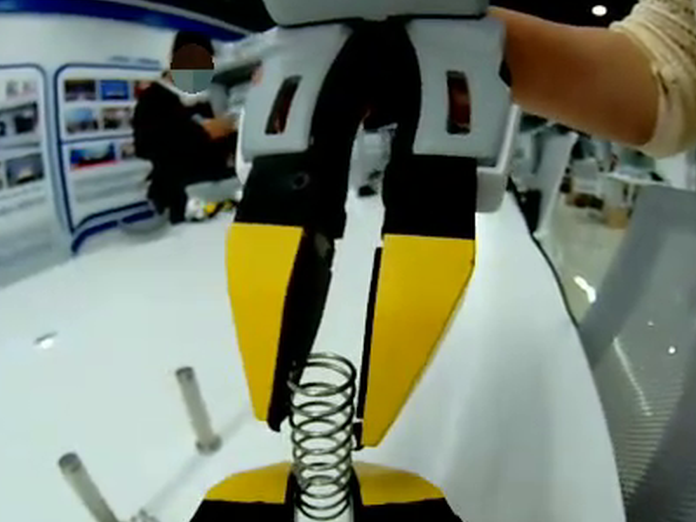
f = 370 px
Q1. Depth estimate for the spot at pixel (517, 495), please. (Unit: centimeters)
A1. 15.1 cm.

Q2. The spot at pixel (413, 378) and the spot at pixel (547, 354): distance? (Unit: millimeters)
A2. 269 mm.

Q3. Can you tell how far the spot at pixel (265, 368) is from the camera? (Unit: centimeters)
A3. 7.9 cm.

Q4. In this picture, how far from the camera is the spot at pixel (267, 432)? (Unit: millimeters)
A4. 216 mm.

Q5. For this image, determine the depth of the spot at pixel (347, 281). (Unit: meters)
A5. 0.501 m.

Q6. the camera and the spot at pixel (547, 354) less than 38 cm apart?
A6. Yes.

